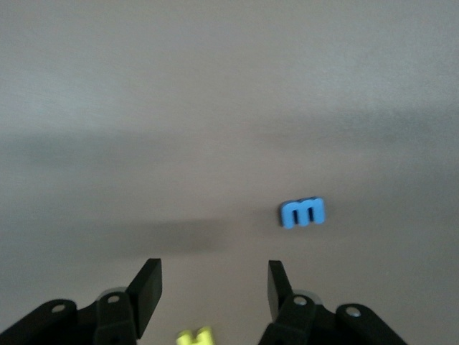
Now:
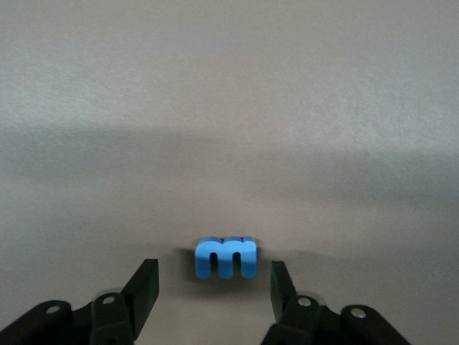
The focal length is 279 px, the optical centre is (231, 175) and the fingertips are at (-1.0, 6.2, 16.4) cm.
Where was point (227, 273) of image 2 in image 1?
[304, 222]
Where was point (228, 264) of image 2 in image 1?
[305, 216]
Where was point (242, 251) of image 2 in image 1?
[314, 206]
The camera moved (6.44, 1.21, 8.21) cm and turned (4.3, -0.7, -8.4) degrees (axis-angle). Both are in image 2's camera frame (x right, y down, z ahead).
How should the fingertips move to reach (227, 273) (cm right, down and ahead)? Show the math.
Same point in image 1: (304, 222)
Lens distortion: small
Without the rotation = (304, 222) rotated by (-4.3, 0.7, 8.4) degrees = (300, 255)
Parallax in x = 300 − 227 = 73 px
Pixels from centre = 300 − 231 = 69 px
Depth = (focal length × move right − pixels from centre × move ahead) ÷ parallax = (279 × 6.44 − 69 × 8.21) ÷ 73 = (1796.76 − 566.49) ÷ 73 = 1230.27 ÷ 73 = 16.9 cm
Right of the camera = (x − centre x) × depth ÷ focal length = (227 − 231) × 16.9 ÷ 279 = -0.2 cm
Down from the camera = (y − centre y) × depth ÷ focal length = (273 − 175) × 16.9 ÷ 279 = 5.9 cm
Offset = (right, down, depth) − fingertips = (-0.2, 5.9, 16.9) − (-1.0, 6.2, 16.4) = (0.8, -0.3, 0.5) cm
Between the fingers? yes
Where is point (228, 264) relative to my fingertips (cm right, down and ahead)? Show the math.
Same point in image 1: (305, 216)
Lens distortion: small
Without the rotation = (305, 216) rotated by (-4.3, 0.7, 8.4) degrees = (301, 249)
Parallax in x = 301 − 228 = 73 px
Pixels from centre = 301 − 231 = 70 px
Depth = (focal length × move right − pixels from centre × move ahead) ÷ parallax = (279 × 6.44 − 70 × 8.21) ÷ 73 = (1796.76 − 574.7) ÷ 73 = 1222.06 ÷ 73 = 16.7 cm
Right of the camera = (x − centre x) × depth ÷ focal length = (228 − 231) × 16.7 ÷ 279 = -0.2 cm
Down from the camera = (y − centre y) × depth ÷ focal length = (264 − 175) × 16.7 ÷ 279 = 5.3 cm
Offset = (right, down, depth) − fingertips = (-0.2, 5.3, 16.7) − (-1.0, 6.2, 16.4) = (0.8, -0.9, 0.3) cm
Between the fingers? yes
